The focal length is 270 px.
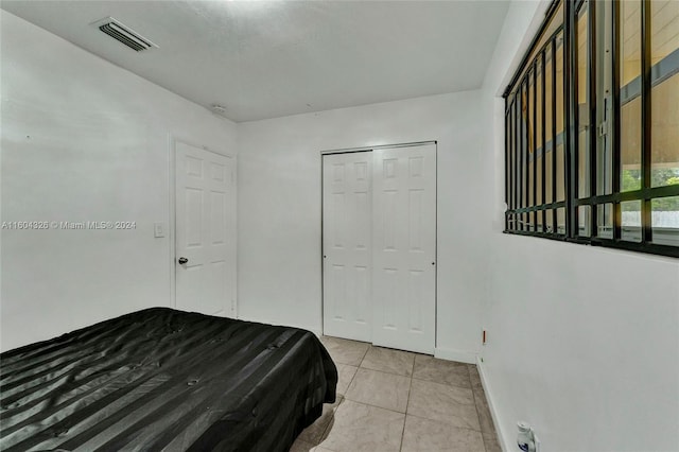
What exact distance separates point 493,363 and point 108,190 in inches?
125

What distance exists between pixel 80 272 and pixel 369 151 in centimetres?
266

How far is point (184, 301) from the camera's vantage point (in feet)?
9.09

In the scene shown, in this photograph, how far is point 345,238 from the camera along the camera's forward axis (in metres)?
3.05

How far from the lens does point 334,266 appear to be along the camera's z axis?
10.2ft

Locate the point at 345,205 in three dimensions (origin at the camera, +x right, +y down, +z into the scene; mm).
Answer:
(65, -231, 3037)

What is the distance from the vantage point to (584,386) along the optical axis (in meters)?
0.78

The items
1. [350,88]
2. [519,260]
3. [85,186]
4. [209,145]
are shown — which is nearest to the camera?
[519,260]

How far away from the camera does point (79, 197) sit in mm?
1983

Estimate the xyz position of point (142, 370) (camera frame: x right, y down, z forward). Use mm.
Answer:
(-955, 703, 1321)

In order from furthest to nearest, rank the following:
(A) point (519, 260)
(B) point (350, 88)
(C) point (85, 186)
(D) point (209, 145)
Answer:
(D) point (209, 145), (B) point (350, 88), (C) point (85, 186), (A) point (519, 260)

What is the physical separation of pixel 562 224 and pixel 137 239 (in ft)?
9.72

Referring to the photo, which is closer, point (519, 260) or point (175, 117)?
point (519, 260)

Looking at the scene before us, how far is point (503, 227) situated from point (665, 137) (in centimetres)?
149

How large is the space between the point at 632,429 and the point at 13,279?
2.84 metres

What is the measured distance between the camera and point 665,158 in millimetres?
608

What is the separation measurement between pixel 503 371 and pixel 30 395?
234 centimetres

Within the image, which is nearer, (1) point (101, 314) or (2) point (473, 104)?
(1) point (101, 314)

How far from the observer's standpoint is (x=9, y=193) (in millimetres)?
1654

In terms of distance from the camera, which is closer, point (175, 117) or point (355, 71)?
point (355, 71)

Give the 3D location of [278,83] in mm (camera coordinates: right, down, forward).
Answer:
(-554, -1296, 2473)

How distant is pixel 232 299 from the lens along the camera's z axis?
339 cm

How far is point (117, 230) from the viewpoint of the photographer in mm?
2219
